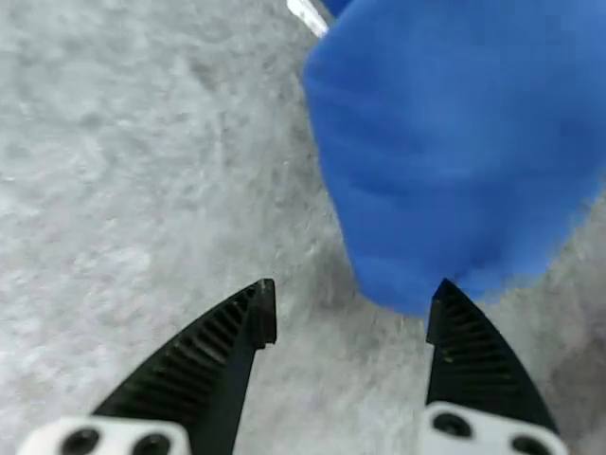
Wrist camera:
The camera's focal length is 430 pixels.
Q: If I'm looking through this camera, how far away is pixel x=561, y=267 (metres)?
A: 0.167
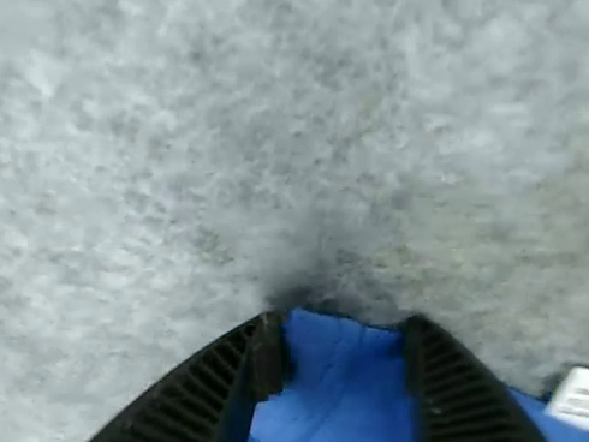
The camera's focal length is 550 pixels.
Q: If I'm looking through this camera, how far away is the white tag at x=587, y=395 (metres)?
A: 0.130
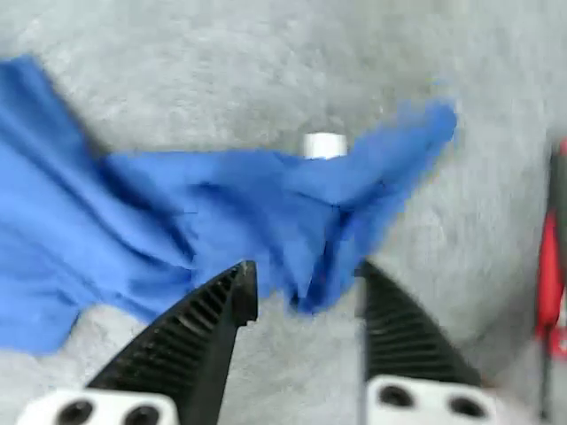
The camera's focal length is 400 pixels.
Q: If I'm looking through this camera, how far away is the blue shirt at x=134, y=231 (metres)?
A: 0.259
